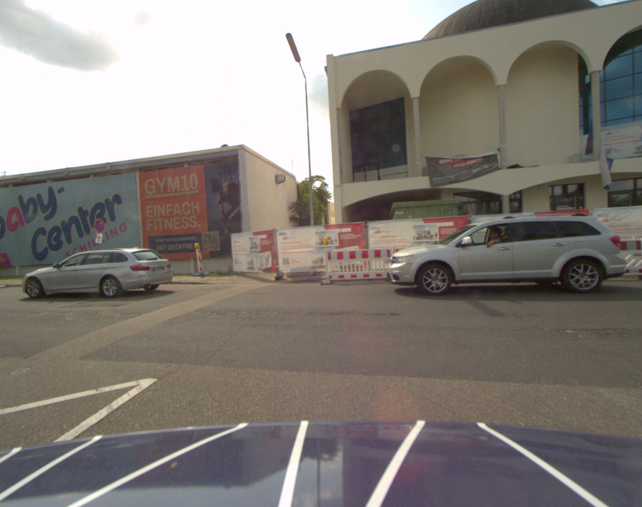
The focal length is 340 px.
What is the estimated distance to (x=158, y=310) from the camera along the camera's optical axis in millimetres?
8172

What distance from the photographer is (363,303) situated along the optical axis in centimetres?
799

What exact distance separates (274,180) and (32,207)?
58.8ft

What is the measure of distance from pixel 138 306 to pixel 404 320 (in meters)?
7.02

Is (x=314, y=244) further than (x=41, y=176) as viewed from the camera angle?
No

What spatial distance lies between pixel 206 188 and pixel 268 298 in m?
14.6

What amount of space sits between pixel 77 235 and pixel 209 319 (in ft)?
73.8

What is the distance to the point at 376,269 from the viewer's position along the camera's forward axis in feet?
41.1

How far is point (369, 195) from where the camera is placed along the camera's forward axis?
19.5 m

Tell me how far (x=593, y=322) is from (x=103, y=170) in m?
26.5

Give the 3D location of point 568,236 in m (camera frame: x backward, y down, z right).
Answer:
(-8.68, -0.43, 5.98)

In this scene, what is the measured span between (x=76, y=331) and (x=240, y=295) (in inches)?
175

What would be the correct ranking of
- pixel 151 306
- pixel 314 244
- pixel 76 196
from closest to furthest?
pixel 151 306, pixel 314 244, pixel 76 196

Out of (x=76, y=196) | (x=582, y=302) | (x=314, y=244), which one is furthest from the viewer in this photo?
(x=76, y=196)

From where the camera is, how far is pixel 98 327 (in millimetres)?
6759

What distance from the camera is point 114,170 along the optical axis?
883 inches

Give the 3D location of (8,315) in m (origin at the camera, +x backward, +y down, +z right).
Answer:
(-8.49, 1.60, -8.07)

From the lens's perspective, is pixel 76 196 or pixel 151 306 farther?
pixel 76 196

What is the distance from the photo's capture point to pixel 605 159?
56.4ft

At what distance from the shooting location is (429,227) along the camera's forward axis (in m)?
12.2

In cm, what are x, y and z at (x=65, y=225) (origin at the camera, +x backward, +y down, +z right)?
(-2376, -203, -1843)

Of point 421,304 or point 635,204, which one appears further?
point 635,204

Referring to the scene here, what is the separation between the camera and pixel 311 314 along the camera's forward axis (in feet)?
23.1
